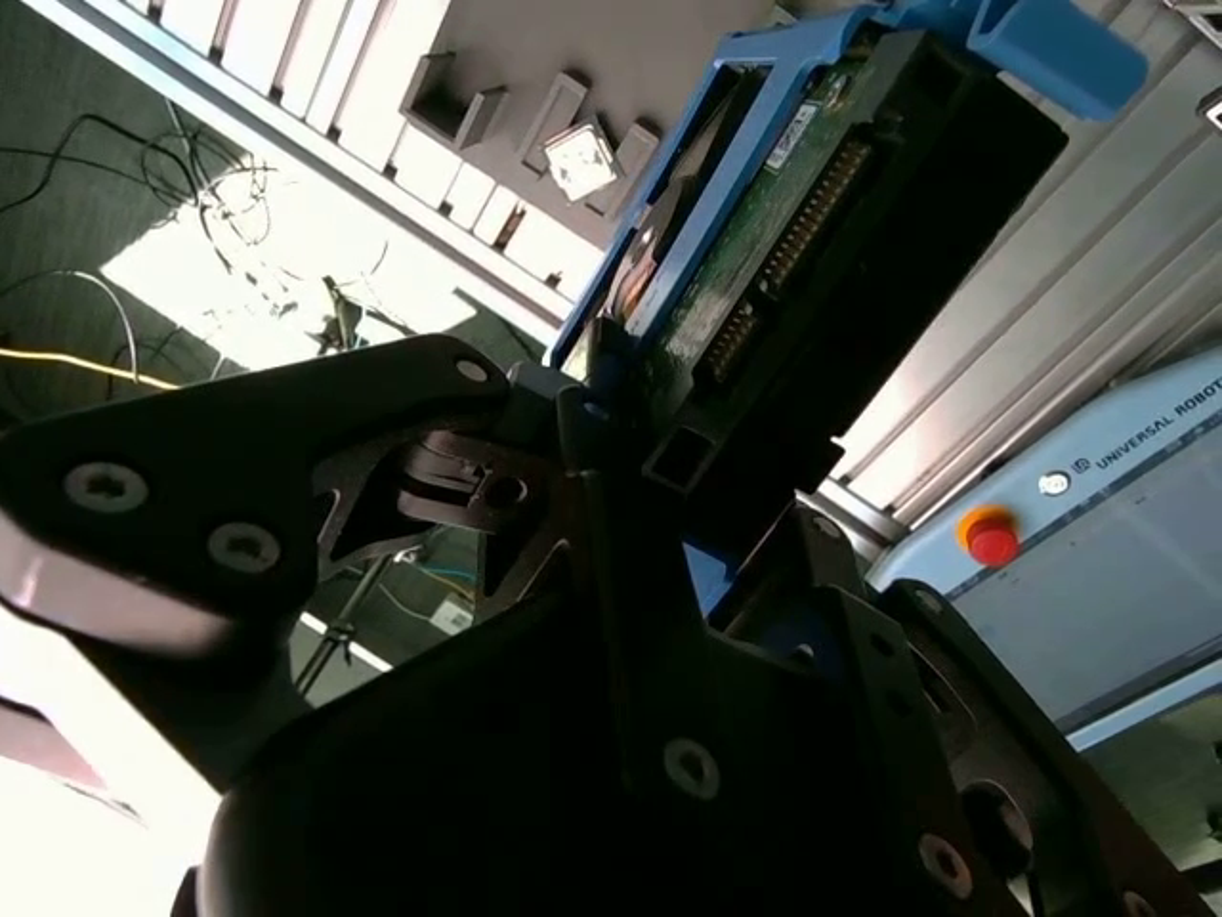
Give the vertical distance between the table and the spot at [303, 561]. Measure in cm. Measured up from the table, the spot at [303, 561] is at 40.8 centimeters.
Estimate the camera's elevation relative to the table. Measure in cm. The camera is 46.1 centimeters above the table.
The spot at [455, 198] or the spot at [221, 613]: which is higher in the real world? The one that's higher is the spot at [221, 613].
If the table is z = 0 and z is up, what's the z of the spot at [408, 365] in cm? Relative to the table, the height of the spot at [408, 365] is 36.8 centimeters.
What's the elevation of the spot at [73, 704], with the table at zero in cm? The spot at [73, 704] is 42.1 centimeters above the table.
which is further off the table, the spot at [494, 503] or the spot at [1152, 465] The one that's higher is the spot at [494, 503].
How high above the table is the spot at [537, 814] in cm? The spot at [537, 814] is 42.1 centimeters above the table.
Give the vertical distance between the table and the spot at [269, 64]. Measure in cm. Measured up from the table, the spot at [269, 64] is at 0.0 centimeters.
